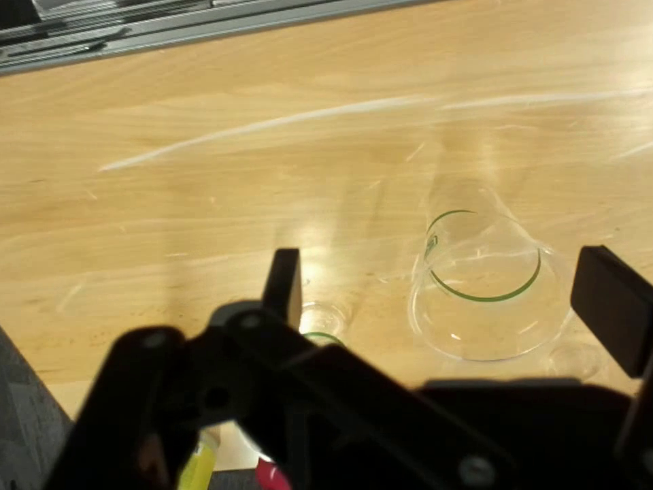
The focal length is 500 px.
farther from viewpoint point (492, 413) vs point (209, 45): Point (209, 45).
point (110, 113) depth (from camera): 35.9 centimetres.
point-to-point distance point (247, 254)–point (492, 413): 31.9 centimetres.
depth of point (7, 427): 189.9 centimetres.
